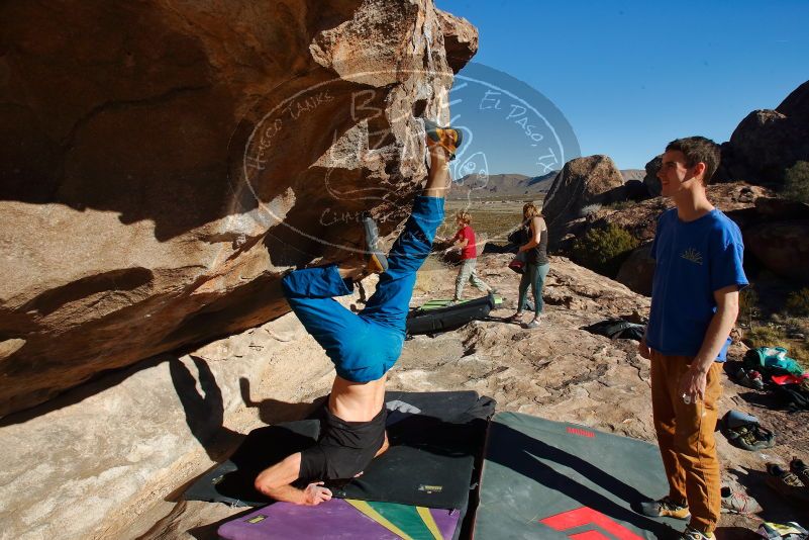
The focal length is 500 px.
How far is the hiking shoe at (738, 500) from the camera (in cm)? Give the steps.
Edges: (721, 507), (761, 507)
Real size parallel to the image plane ≈ 23.4 cm
Apparent size = 761 - 721 = 40 px
Depth = focal length · real size / apparent size = 500 · 23.4 / 40 = 292.5 cm
